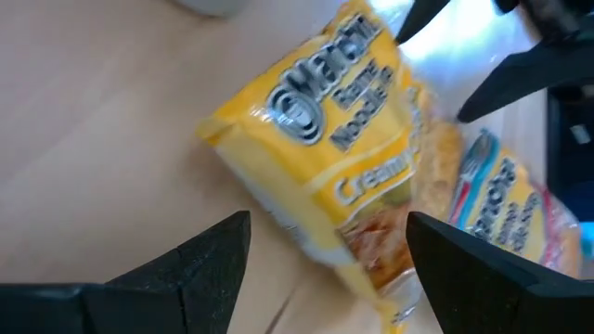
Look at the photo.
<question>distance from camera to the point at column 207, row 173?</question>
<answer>~4.6 in</answer>
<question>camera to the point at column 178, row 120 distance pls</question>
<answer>~4.5 in</answer>
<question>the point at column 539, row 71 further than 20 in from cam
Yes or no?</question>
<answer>no</answer>
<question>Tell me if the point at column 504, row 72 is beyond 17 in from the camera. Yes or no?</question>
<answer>no</answer>
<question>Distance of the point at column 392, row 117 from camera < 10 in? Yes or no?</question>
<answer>yes</answer>
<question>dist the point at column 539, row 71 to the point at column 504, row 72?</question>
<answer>~0.8 in</answer>
